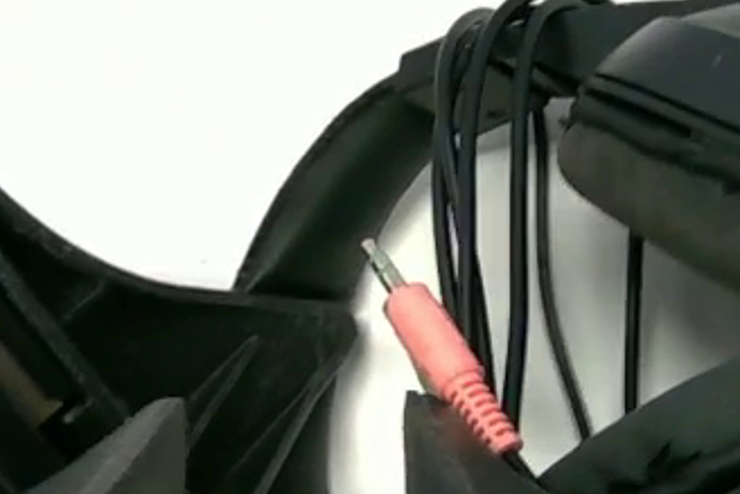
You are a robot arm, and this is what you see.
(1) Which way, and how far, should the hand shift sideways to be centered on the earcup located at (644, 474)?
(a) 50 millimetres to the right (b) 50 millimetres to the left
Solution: a
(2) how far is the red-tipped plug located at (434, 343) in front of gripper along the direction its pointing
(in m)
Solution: 0.010 metres
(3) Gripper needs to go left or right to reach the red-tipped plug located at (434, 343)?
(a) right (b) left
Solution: a
